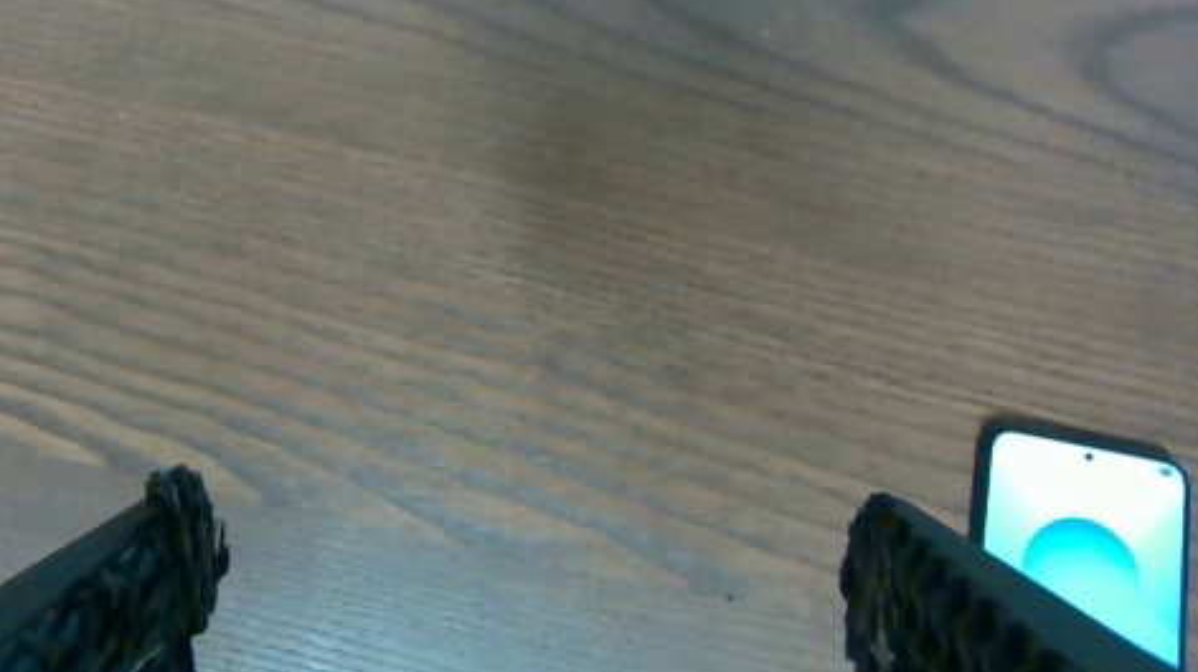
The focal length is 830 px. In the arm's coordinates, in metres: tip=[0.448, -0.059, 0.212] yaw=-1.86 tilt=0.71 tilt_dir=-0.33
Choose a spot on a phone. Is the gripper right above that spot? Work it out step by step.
Phone: at (1079, 493)
Where the gripper would land: (505, 490)
Gap right in the picture ≈ 0.211 m
Gap up in the picture ≈ 0.000 m
Picture right, in the arm's axes = (cos(yaw), sin(yaw)) = (cos(-1.86), sin(-1.86)) = (-0.285, -0.958)
Picture up, in the arm's axes = (-sin(yaw), cos(yaw)) = (0.958, -0.285)
Move = gap right × picture right + gap up × picture up = 0.211 × (-0.285, -0.958) + 0.000 × (0.958, -0.285) = (-0.060, -0.202) m
Target = tip + move = (0.448, -0.059) + (-0.060, -0.202) = (0.388, -0.261) m
Distance to move = √((-0.060)² + (-0.202)²) = 0.211 m
Lined up (within 0.02 m)? 0.211 ≥ 0.02, so no
